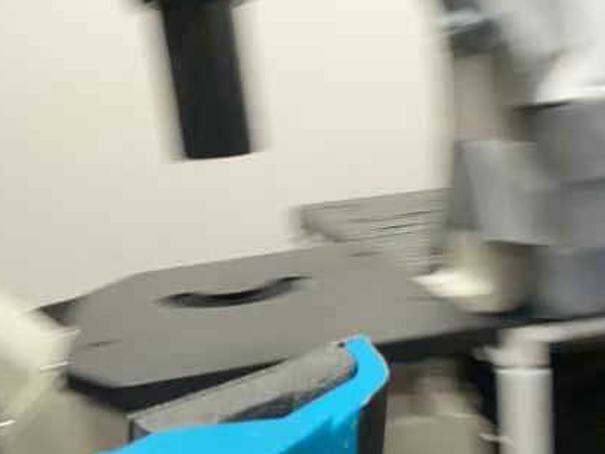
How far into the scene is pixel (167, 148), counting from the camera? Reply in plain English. I'd estimate 35.8 in.
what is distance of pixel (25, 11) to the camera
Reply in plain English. Roughly 34.0 in.
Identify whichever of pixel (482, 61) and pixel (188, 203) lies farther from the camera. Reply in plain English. Pixel (188, 203).
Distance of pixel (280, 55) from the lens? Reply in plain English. Looks like 35.3 in.
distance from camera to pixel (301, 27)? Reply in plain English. It's roughly 35.4 in from the lens.
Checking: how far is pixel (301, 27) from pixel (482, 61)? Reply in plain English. Somewhere around 24.3 in.
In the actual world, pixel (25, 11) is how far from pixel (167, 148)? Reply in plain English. Close to 9.8 in.
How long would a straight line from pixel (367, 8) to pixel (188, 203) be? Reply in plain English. Looks like 14.4 in.
